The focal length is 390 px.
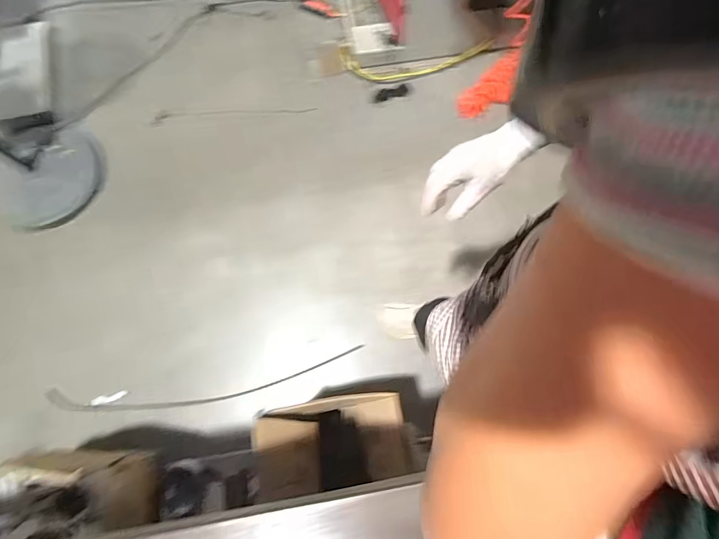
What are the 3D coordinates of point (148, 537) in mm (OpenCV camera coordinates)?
(-206, 265, 392)

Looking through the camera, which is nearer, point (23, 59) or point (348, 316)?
point (348, 316)

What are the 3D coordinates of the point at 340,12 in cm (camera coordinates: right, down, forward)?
(-6.9, -102.8, 156.4)

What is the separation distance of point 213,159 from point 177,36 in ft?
1.995

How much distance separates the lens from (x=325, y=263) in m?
1.307

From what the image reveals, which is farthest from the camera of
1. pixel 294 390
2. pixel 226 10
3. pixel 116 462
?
pixel 226 10

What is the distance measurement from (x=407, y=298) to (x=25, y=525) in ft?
3.290

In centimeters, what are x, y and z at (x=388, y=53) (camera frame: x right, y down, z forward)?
(11.5, -81.4, 146.0)

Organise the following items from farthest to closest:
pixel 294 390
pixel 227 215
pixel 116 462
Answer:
pixel 227 215
pixel 294 390
pixel 116 462

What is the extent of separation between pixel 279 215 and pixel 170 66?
2.483 feet

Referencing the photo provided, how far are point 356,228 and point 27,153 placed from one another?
1117 millimetres

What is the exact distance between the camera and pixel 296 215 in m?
1.350

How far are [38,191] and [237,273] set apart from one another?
729 millimetres

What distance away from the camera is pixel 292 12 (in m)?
1.586

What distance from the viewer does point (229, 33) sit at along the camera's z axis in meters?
1.560

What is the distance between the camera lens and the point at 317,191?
138.3 cm

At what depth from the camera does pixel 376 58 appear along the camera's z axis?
1.469m

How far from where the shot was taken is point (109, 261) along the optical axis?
4.527 ft

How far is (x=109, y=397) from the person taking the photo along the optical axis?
119.3 cm

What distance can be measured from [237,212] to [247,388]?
0.630 metres

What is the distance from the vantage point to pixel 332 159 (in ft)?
4.620

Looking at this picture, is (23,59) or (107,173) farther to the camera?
(23,59)

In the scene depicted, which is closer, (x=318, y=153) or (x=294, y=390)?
(x=294, y=390)
